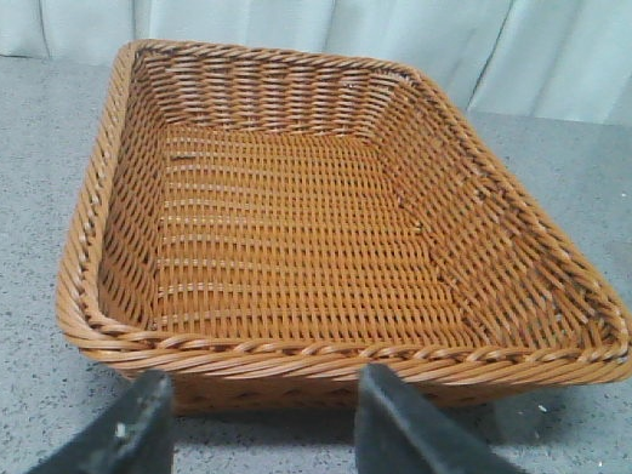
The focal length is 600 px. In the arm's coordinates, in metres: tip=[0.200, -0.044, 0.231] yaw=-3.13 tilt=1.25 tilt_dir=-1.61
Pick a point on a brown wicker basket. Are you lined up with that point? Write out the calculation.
Brown wicker basket: pixel (296, 218)
Going straight down, the gripper lands: below the picture
Error right in the picture ≈ 0.045 m
Error up in the picture ≈ 0.257 m
Picture right, in the arm's axes = (cos(yaw), sin(yaw)) = (cos(-3.13), sin(-3.13)) = (-1.000, -0.012)
Picture up, in the arm's axes = (-sin(yaw), cos(yaw)) = (0.012, -1.000)
Move = error right × picture right + error up × picture up = 0.045 × (-1.000, -0.012) + 0.257 × (0.012, -1.000) = (-0.042, -0.258) m
Goal = tip + move = (0.200, -0.044) + (-0.042, -0.258) = (0.158, -0.302) m
Length of the move = √((-0.042)² + (-0.258)²) = 0.261 m
Lined up (within 0.02 m)? 0.261 ≥ 0.02, so no
